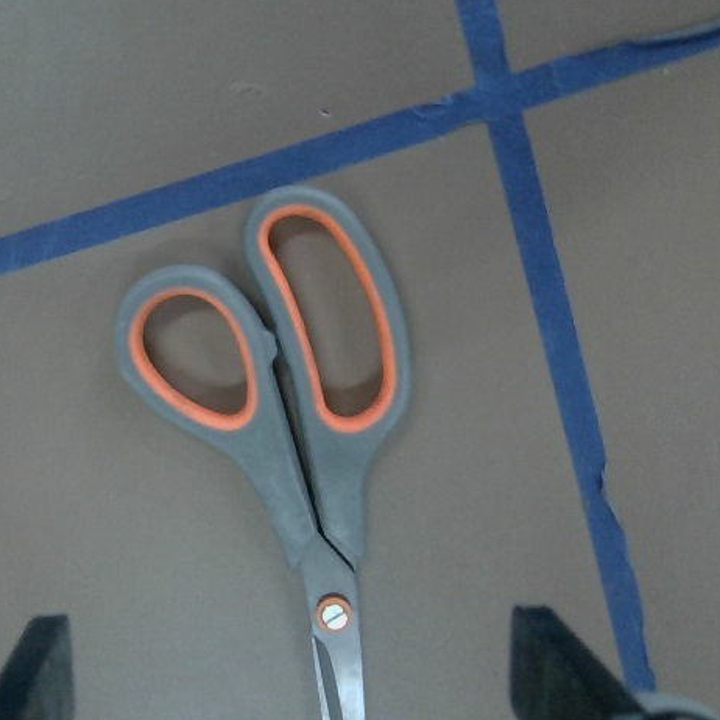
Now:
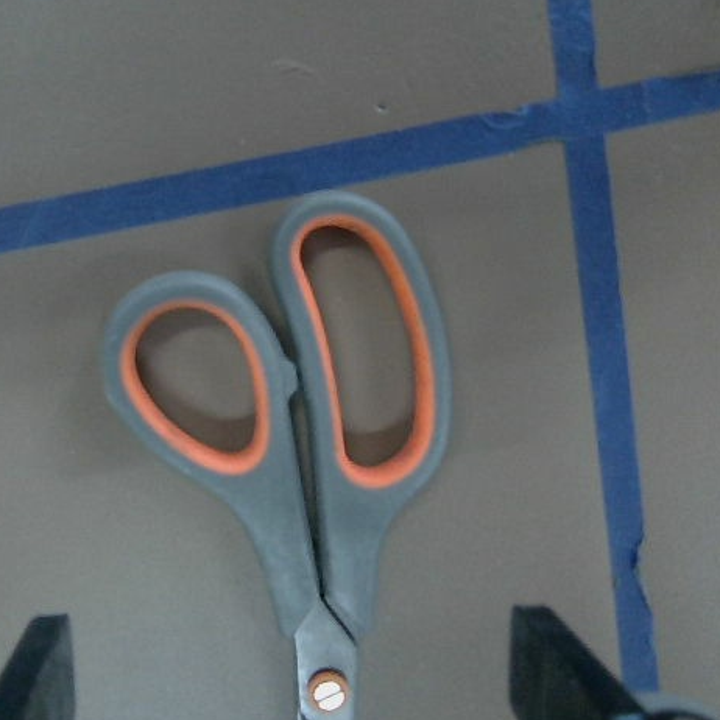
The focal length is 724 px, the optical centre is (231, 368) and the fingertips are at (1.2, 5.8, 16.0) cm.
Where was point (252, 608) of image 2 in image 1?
[262, 546]
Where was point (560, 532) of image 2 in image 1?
[528, 463]
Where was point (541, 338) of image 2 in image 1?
[488, 294]
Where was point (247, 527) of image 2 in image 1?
[247, 475]
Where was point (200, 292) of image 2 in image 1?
[188, 281]
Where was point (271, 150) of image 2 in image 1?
[237, 158]
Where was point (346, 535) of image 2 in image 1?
[333, 474]
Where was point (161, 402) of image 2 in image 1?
[168, 376]
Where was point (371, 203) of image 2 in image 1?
[323, 193]
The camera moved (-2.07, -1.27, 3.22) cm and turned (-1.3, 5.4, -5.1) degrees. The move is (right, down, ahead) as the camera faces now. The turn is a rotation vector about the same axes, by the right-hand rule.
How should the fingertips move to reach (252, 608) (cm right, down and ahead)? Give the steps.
Same point in image 1: (262, 546)
Lens distortion: small
Without the rotation = (262, 546) rotated by (1.3, -5.4, 5.1) degrees = (179, 528)
Shift in y = 528 - 608 = -80 px
Pixels from centre = 528 - 368 = 160 px
Depth = (focal length * move down - pixels from centre * move ahead) / shift = (724 * (-1.27) - 160 * 3.22) / (-80) = (-919.48 - 515.2) / (-80) = -1434.68 / (-80) = 17.9 cm
Right of the camera = (x - centre x) * depth / focal length = (252 - 231) * 17.9 / 724 = 0.5 cm
Down from the camera = (y - centre y) * depth / focal length = (608 - 368) * 17.9 / 724 = 5.9 cm
From the fingertips = (right, down, depth) - fingertips = (0.5, 5.9, 17.9) - (1.2, 5.8, 16.0) = (-0.7, 0.1, 1.9) cm
Between the fingers? no
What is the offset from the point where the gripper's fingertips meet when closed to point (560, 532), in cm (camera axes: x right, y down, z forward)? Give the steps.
Same point in image 1: (528, 463)
Lens distortion: small
Without the rotation = (528, 463) rotated by (1.3, -5.4, 5.1) degrees = (442, 466)
Shift in x = 442 - 560 = -118 px
Pixels from centre = 442 - 231 = 211 px
Depth = (focal length * move right - pixels from centre * move ahead) / shift = (724 * (-2.07) - 211 * 3.22) / (-118) = (-1498.68 - 679.42) / (-118) = -2178.1 / (-118) = 18.5 cm
Right of the camera = (x - centre x) * depth / focal length = (560 - 231) * 18.5 / 724 = 8.4 cm
Down from the camera = (y - centre y) * depth / focal length = (532 - 368) * 18.5 / 724 = 4.2 cm
From the fingertips = (right, down, depth) - fingertips = (8.4, 4.2, 18.5) - (1.2, 5.8, 16.0) = (7.2, -1.6, 2.5) cm
Between the fingers? no
